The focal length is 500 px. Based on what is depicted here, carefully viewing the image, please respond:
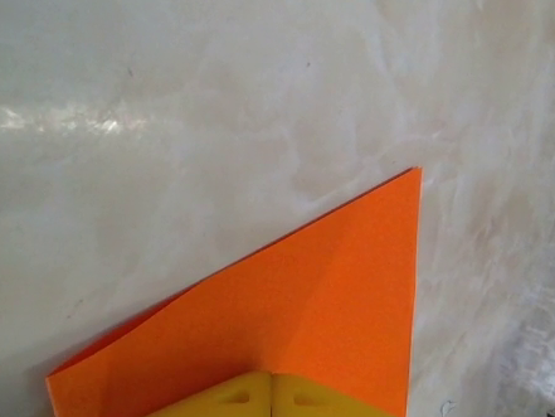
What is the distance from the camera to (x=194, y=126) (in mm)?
71

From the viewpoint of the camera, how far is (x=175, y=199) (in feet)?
0.234

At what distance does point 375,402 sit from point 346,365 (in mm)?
25

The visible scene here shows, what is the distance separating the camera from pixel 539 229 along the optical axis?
241 mm

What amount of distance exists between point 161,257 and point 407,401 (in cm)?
11.2

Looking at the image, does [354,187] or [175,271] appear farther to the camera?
[354,187]

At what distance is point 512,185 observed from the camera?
0.194 meters

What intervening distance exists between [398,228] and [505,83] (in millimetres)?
76

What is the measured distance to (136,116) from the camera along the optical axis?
2.52 inches

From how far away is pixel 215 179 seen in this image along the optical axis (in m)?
0.077

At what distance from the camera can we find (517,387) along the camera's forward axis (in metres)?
0.282

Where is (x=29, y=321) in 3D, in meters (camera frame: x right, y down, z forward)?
(-0.030, 0.014, 0.058)

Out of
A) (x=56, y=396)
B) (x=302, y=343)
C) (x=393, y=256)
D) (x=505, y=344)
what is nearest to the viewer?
(x=56, y=396)

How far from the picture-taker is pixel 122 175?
6.4 cm

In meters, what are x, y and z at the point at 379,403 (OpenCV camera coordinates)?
(0.028, 0.054, 0.136)

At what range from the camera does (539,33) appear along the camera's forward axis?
0.594 ft

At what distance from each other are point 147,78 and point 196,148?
0.013 m

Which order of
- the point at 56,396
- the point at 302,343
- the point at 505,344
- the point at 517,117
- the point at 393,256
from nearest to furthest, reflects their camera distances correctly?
the point at 56,396
the point at 302,343
the point at 393,256
the point at 517,117
the point at 505,344

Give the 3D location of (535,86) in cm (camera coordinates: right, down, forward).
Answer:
(9.8, -4.6, 19.0)

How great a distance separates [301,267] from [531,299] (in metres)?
0.212

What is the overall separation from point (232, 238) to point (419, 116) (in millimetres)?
65

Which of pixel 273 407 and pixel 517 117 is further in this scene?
pixel 517 117
